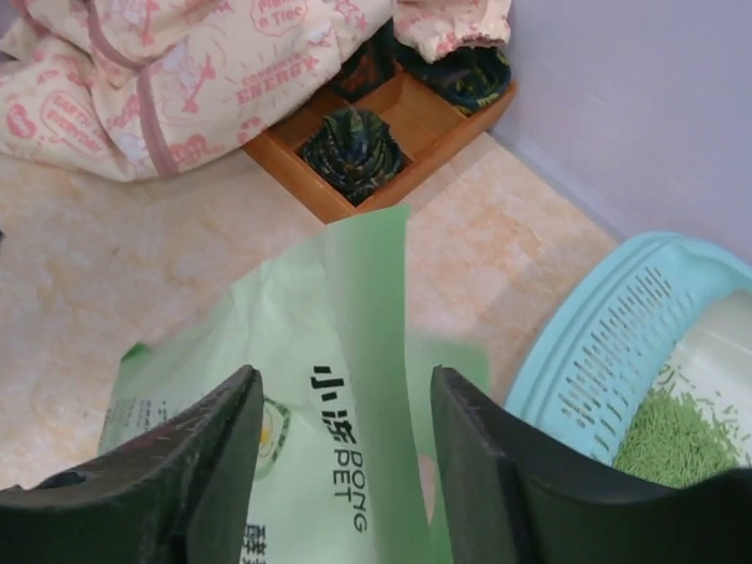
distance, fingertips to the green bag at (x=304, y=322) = 0.069 m.
